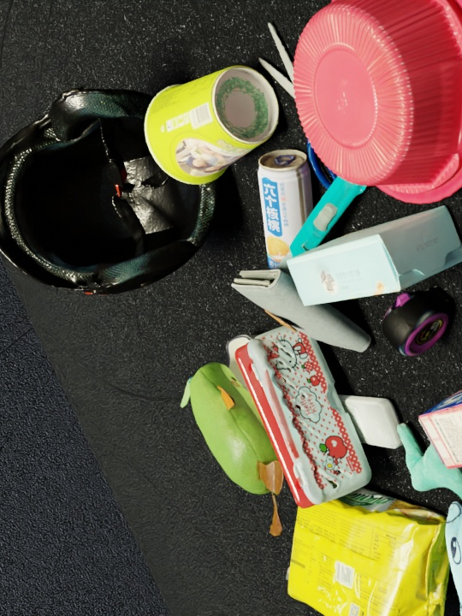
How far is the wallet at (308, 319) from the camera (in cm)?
83.1
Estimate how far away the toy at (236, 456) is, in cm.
101.7
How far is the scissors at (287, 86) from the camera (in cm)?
74.7
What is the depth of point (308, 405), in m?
0.845
